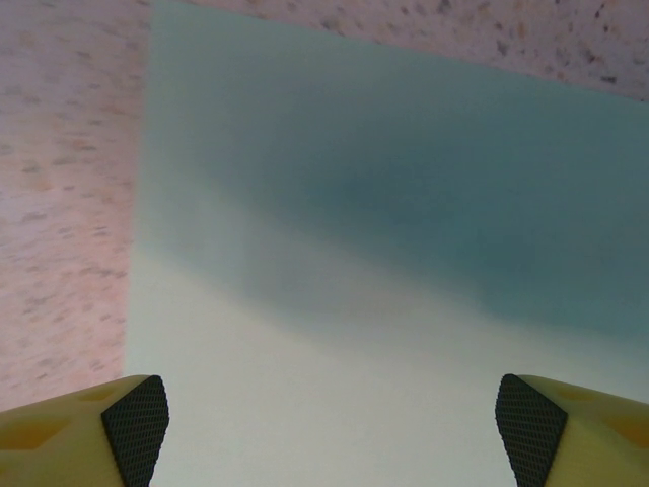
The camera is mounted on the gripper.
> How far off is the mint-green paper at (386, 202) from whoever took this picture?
Depth: 0.109 m.
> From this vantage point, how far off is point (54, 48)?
Maybe 0.114 m.
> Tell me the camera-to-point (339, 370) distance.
That's 0.126 m.
